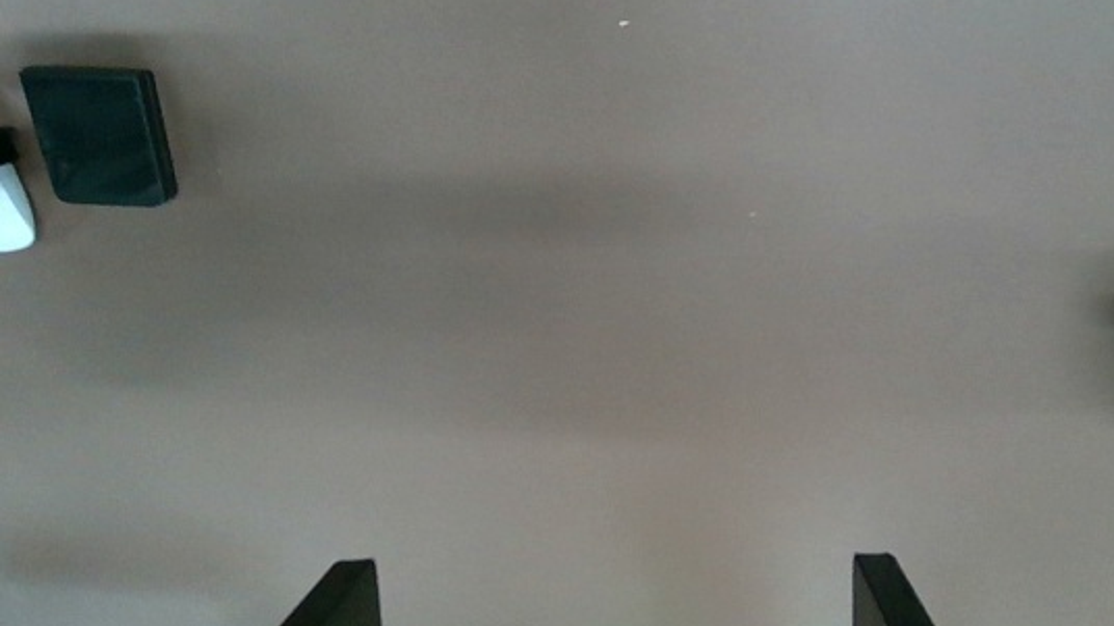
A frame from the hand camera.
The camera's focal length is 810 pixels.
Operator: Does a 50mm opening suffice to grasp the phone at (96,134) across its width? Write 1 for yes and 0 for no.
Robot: 0
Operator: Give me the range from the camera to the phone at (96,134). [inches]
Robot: 19.0in.
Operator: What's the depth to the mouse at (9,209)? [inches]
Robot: 19.8in.
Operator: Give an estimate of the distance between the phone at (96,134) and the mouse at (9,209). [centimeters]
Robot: 8.5cm.
